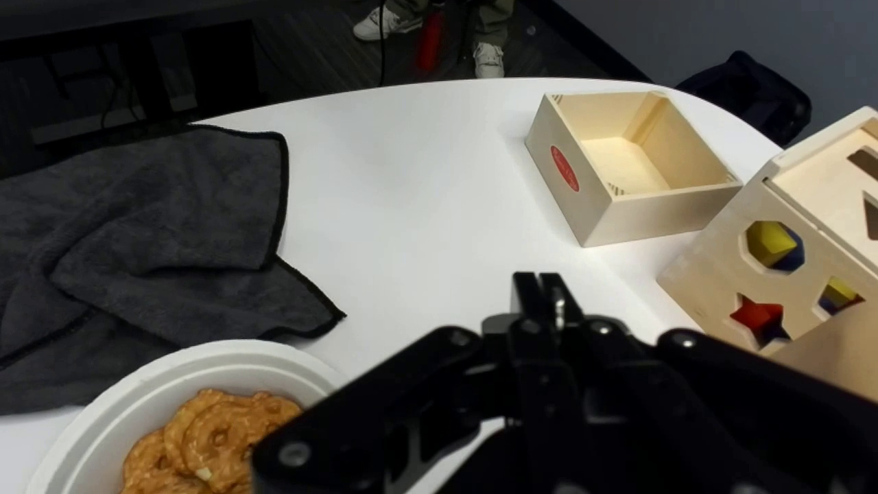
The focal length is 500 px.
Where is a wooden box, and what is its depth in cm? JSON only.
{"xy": [641, 182], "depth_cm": 48.9}
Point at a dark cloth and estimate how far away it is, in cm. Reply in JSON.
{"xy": [145, 273], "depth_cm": 32.8}
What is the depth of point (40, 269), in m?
0.290
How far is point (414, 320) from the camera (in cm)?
36.0
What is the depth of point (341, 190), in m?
0.420
